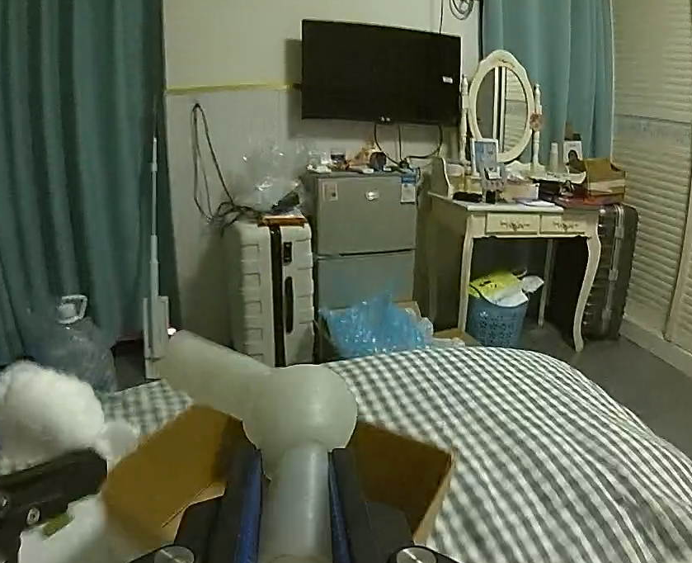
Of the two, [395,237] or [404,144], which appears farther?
[404,144]

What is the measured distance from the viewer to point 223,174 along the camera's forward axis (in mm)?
1981

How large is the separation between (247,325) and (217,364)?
5.509 feet

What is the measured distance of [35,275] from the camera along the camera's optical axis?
6.149 ft

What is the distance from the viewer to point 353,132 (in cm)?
207.1

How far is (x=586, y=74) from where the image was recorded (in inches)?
88.01

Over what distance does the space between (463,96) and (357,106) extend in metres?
0.492

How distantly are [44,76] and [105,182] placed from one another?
53.5 centimetres

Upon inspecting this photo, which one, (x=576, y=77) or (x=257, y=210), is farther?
(x=576, y=77)

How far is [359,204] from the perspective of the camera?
1.803 meters

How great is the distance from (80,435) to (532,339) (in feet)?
7.718

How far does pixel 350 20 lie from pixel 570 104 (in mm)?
1158

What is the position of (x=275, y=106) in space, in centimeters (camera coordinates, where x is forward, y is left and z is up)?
(196.1, 27.2, 71.1)

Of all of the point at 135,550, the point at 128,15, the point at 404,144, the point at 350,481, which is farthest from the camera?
the point at 404,144

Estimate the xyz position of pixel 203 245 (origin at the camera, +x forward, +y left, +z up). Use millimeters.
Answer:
(2040, 583, 153)

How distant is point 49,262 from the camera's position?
1899 mm

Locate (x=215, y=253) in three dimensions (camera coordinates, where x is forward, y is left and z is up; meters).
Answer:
(2.060, 0.535, 0.122)

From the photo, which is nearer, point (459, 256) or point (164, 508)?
point (164, 508)

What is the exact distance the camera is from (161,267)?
6.633ft

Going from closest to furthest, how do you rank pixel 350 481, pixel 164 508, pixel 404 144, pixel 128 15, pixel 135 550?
pixel 350 481 < pixel 135 550 < pixel 164 508 < pixel 128 15 < pixel 404 144

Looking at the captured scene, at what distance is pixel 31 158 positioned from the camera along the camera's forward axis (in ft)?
5.756

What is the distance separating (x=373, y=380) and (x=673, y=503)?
0.408m

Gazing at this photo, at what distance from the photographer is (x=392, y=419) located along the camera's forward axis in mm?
582
